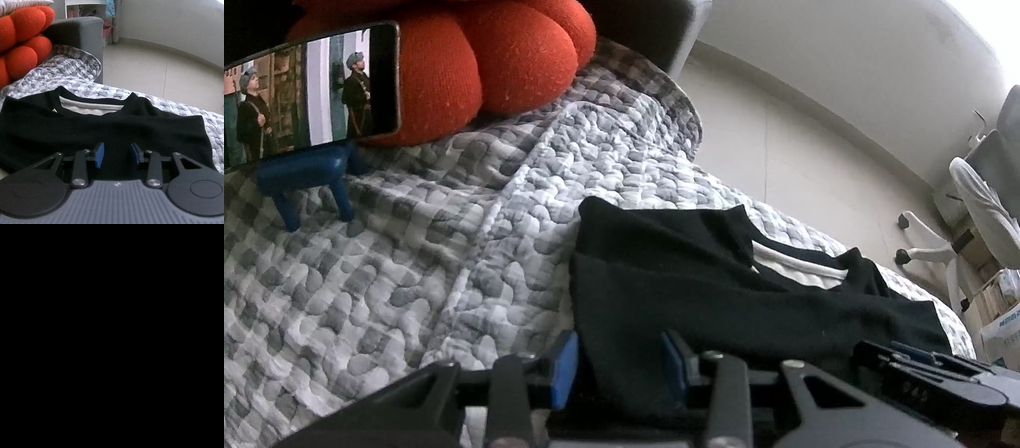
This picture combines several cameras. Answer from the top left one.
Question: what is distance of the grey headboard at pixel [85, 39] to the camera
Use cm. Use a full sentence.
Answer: Seen from the camera, the grey headboard at pixel [85, 39] lies at a depth of 42.8 cm.

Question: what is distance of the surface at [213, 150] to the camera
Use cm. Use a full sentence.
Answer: From where the picture was taken, the surface at [213, 150] is about 16.3 cm away.

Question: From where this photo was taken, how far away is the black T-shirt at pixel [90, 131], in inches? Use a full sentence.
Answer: In camera coordinates, the black T-shirt at pixel [90, 131] has a depth of 7.2 in.

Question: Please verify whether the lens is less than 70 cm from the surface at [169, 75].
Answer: No.

